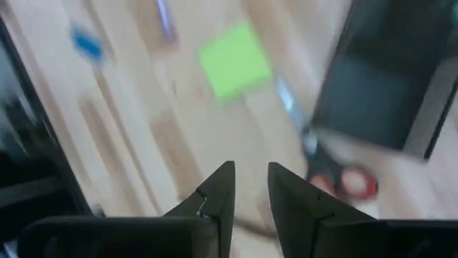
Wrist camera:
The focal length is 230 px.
The lateral offset of the pale purple pen from the gripper fingertips is 3.6in left.
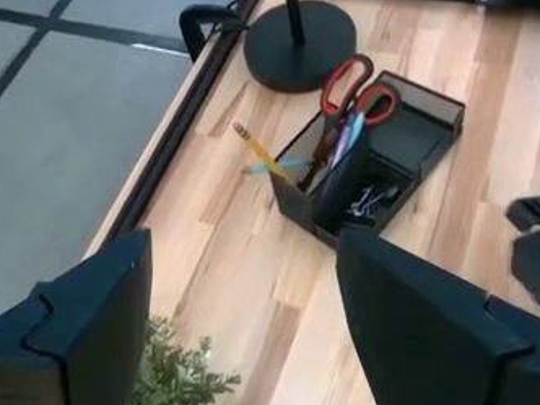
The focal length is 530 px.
The lateral offset of the yellow pencil from the gripper fingertips is 2.0in right.
